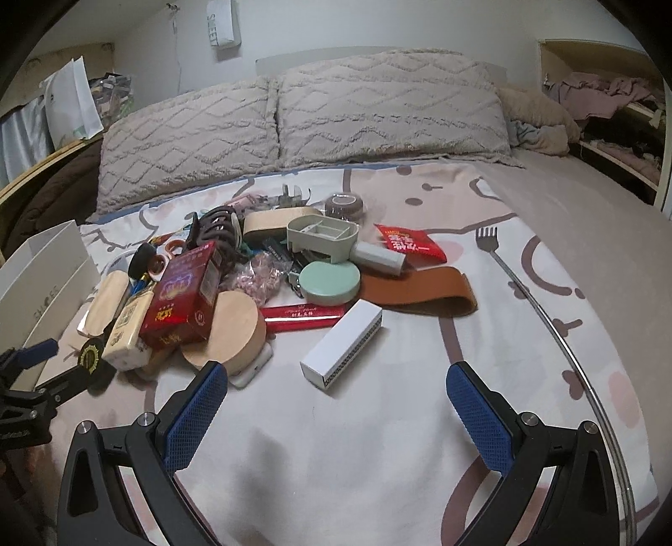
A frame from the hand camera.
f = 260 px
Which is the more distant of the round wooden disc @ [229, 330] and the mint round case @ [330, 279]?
The mint round case sits farther back.
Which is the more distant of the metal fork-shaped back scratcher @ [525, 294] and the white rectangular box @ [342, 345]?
The metal fork-shaped back scratcher sits farther back.
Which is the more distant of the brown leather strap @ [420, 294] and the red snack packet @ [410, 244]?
The red snack packet sits farther back.
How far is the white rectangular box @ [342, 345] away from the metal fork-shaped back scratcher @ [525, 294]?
Close to 16 cm.
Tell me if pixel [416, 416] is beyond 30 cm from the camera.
No
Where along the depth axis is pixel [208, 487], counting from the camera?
10 cm, roughly.
